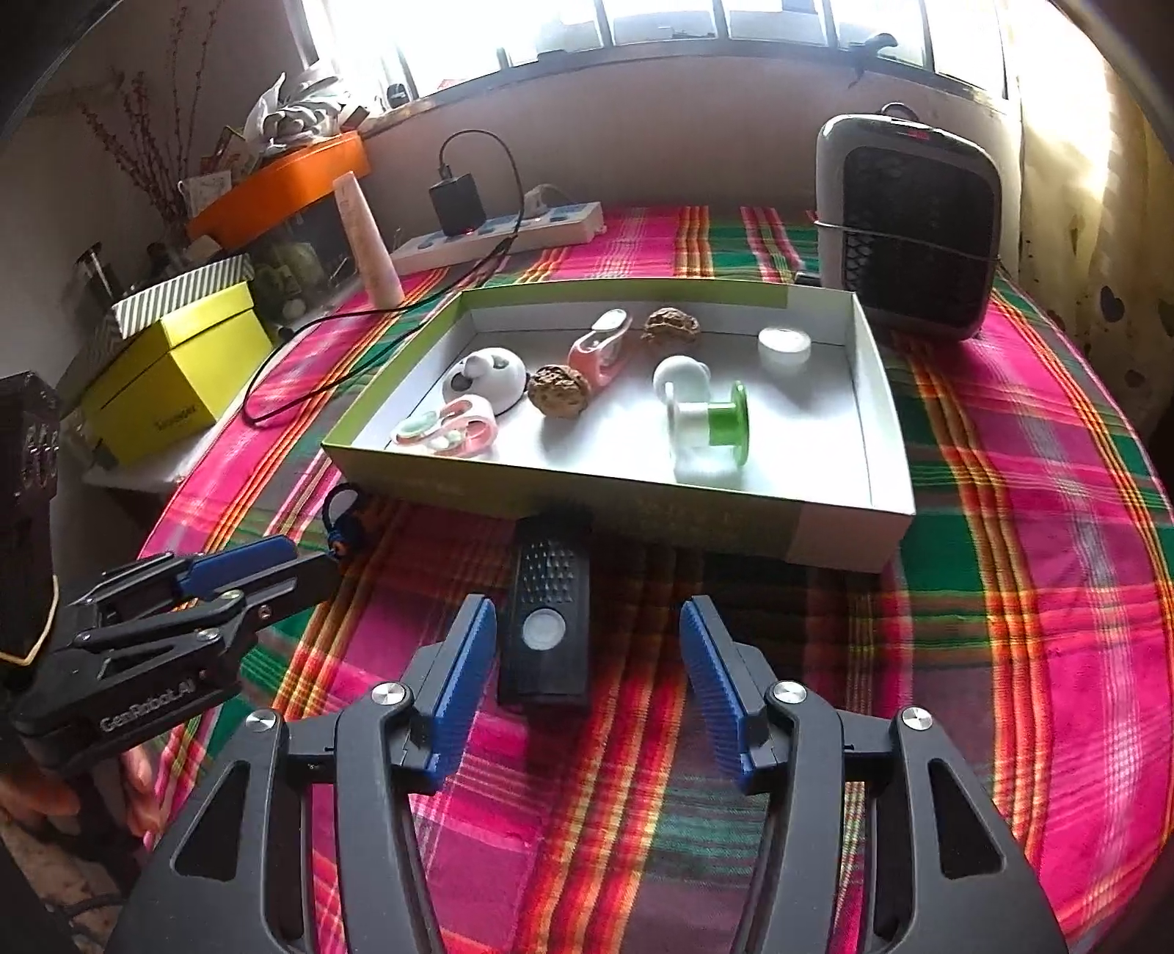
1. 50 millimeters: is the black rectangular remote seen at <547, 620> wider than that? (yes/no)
No.
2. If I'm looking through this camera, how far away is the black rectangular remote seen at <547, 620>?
Somewhere near 5.0 inches.
